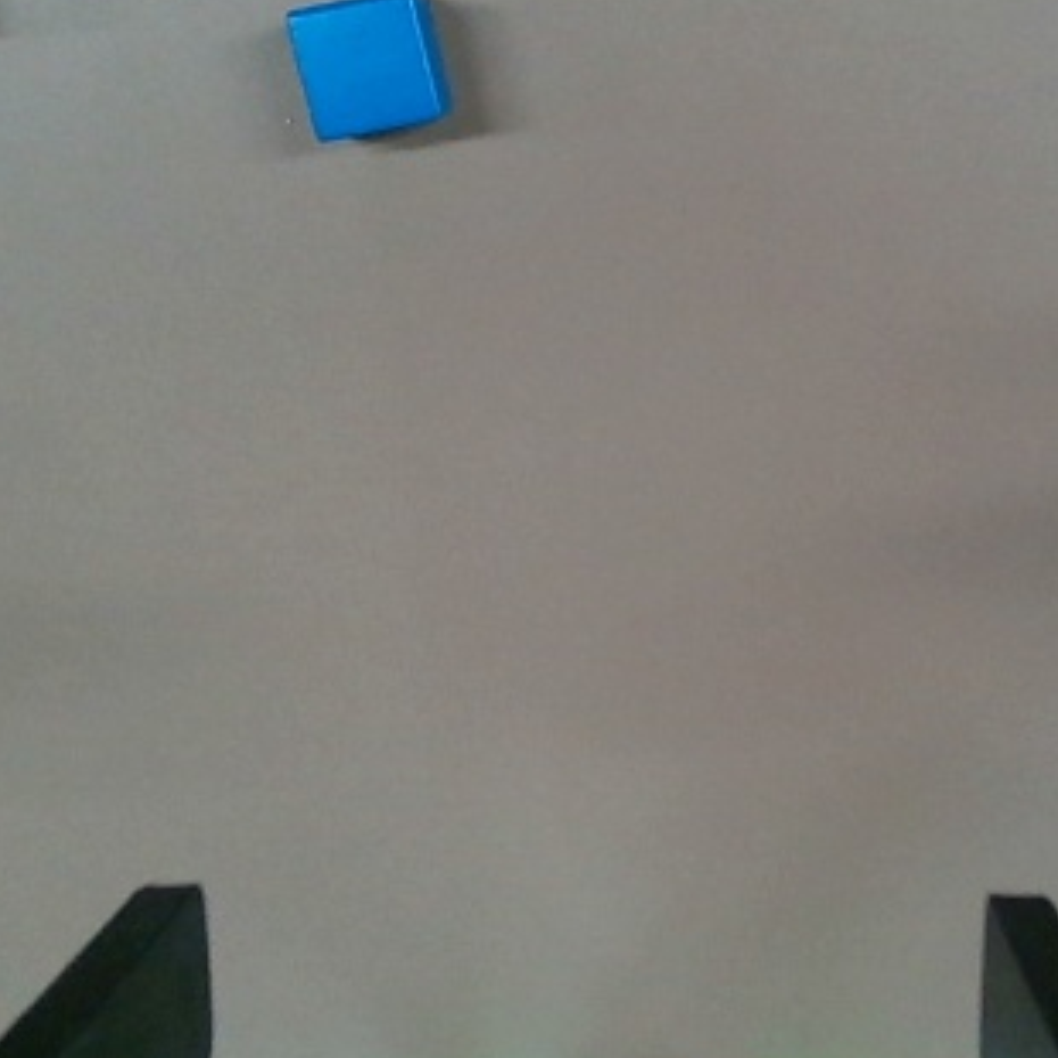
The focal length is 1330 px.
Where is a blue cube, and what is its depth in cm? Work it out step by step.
Location: (366, 69)
Edges: (300, 81), (440, 51)
Size in pixels = √((440 - 300)² + (81 - 51)²) = 143 px
Physical size ≈ 5.5 cm
Depth = focal length × physical size / size in pixels = 1330 × 5.5 / 143 = 51.2 cm
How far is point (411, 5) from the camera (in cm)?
49.9
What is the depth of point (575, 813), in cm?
65.6
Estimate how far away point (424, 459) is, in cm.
59.9
